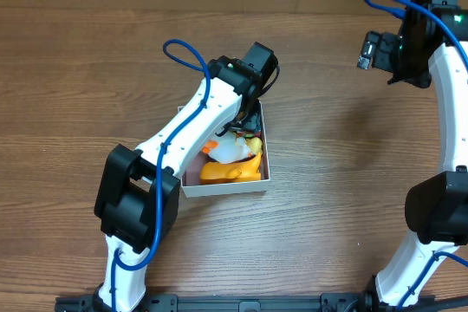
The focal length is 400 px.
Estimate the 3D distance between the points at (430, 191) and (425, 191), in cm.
1.2
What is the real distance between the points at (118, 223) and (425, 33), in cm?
48.6
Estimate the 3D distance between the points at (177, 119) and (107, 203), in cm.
14.1
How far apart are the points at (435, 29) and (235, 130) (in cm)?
39.6
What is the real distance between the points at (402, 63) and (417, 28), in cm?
10.9
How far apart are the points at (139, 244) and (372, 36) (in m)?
0.540
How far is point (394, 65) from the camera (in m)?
0.699
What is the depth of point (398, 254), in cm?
63.9
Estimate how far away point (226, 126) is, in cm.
77.3
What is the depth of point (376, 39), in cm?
72.6
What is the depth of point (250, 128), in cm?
77.9
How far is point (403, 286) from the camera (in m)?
0.637
